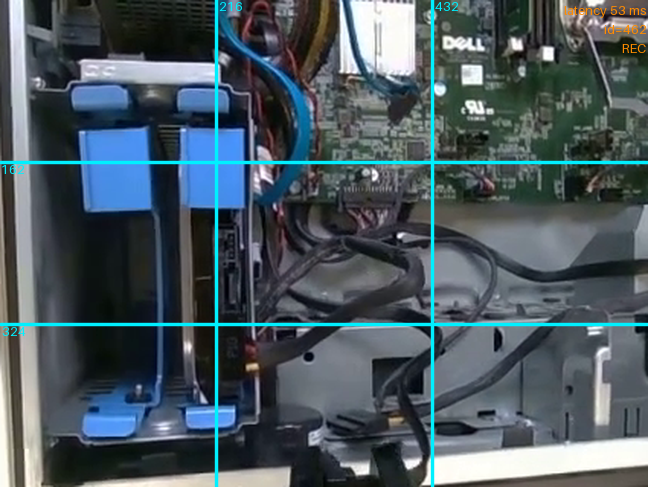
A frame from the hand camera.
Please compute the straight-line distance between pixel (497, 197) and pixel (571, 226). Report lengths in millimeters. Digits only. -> 61
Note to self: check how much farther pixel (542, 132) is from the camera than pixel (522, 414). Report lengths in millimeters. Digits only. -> 98
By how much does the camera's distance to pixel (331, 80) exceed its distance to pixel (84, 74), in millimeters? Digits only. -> 156
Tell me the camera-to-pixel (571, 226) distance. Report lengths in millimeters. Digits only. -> 393
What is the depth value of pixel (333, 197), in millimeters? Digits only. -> 345
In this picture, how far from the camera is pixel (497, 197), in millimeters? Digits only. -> 369
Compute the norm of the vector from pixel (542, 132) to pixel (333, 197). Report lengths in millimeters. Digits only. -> 137
